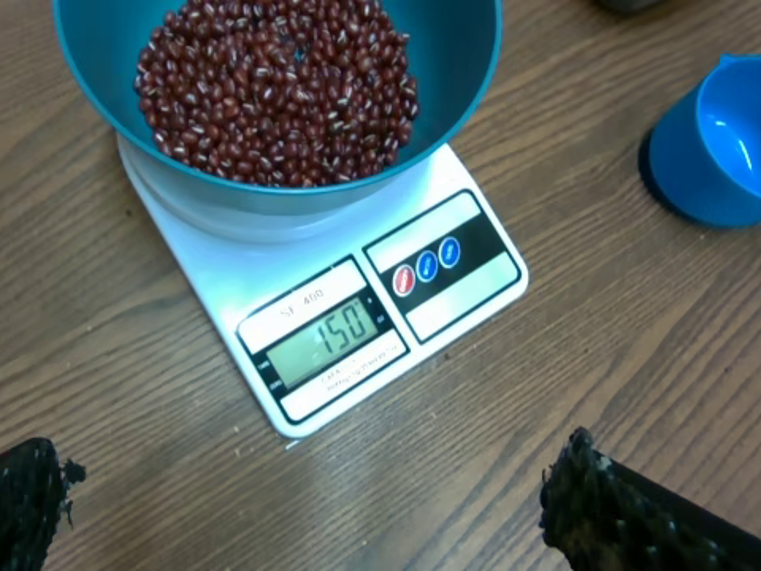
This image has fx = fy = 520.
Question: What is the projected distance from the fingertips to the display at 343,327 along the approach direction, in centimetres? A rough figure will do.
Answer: about 14 cm

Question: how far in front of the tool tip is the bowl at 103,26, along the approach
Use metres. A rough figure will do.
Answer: about 0.16 m

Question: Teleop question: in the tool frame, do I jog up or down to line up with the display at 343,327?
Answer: down

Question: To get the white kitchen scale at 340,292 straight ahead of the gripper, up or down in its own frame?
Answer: down

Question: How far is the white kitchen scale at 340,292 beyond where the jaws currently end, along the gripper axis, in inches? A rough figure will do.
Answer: about 6 in

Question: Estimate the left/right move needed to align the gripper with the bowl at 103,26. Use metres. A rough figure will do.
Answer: left 0.09 m

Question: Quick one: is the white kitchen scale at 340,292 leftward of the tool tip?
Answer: no

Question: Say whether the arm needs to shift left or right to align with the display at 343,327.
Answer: right

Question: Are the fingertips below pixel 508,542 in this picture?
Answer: no

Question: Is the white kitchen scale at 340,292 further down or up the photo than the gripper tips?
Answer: up

